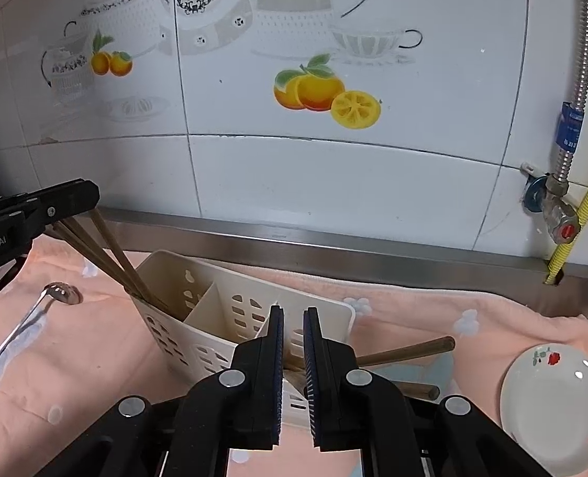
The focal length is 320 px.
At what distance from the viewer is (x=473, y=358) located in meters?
0.339

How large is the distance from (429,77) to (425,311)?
0.258 metres

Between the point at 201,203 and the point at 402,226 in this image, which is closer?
the point at 402,226

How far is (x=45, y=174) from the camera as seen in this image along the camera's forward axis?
407 millimetres

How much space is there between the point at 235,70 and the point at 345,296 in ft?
0.899

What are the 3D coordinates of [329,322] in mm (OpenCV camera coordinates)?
(29, 70, 260)

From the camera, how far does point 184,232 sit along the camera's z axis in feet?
1.233

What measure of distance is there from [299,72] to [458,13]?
0.513 ft

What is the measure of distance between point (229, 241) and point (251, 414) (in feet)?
1.026

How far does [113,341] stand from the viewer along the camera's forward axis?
36.2cm

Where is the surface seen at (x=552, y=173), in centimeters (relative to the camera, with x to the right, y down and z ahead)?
(25.4, -6.3, 23.6)

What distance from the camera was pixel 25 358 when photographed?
305 millimetres

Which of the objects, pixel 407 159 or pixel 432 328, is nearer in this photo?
pixel 407 159

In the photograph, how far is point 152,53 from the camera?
27.1 cm

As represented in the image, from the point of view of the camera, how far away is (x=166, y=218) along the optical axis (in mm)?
389

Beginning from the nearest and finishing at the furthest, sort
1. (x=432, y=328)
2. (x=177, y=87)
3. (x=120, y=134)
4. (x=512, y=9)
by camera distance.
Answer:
(x=512, y=9), (x=177, y=87), (x=120, y=134), (x=432, y=328)

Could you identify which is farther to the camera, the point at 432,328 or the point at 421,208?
the point at 432,328

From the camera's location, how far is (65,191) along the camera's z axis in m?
0.153

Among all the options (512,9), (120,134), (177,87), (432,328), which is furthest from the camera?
(432,328)

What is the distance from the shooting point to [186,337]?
24.3cm

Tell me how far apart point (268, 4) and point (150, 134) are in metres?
0.197

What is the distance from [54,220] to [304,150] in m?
0.234

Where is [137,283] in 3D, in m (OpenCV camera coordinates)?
(-0.129, 0.037, 0.243)
